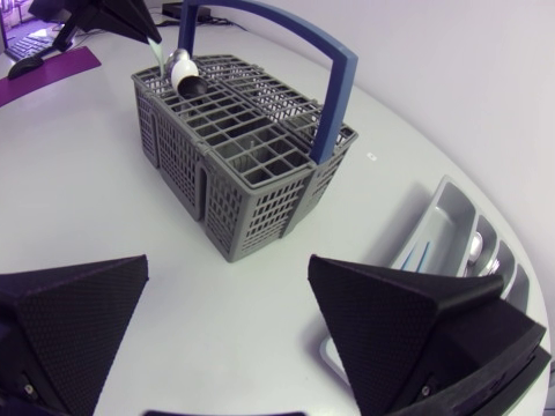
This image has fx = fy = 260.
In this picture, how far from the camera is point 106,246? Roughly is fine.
23cm.
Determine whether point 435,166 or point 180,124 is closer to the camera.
Point 180,124.
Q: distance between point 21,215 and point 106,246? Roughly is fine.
14cm.
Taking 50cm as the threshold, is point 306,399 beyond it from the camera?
No.
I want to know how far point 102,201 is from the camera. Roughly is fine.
26cm.
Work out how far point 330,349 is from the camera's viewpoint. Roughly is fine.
20cm.
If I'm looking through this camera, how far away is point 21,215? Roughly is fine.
21cm.
